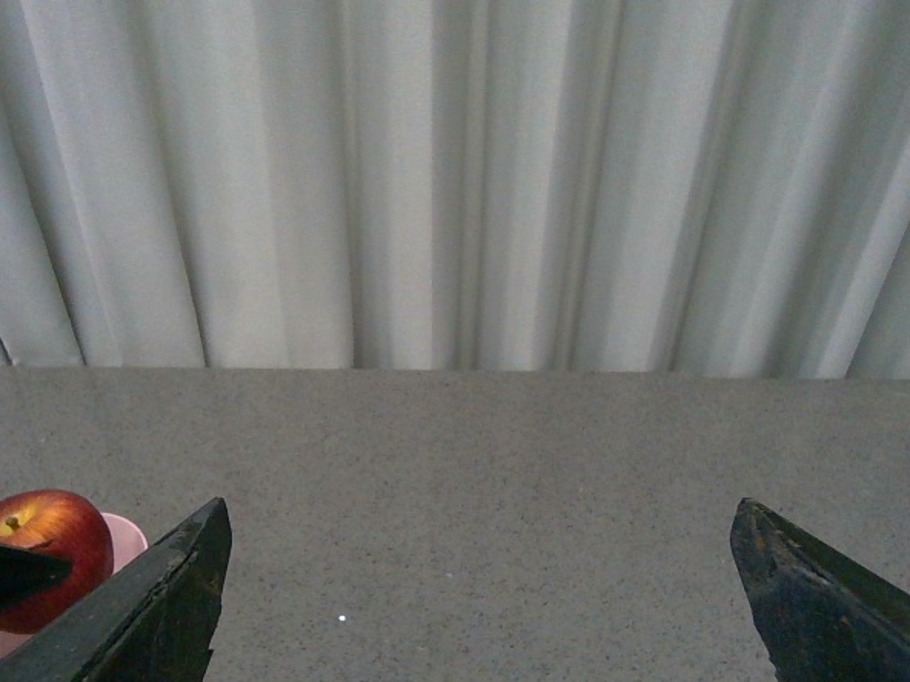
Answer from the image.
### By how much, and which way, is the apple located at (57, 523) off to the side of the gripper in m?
left by 0.218

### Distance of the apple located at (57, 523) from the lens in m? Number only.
0.352

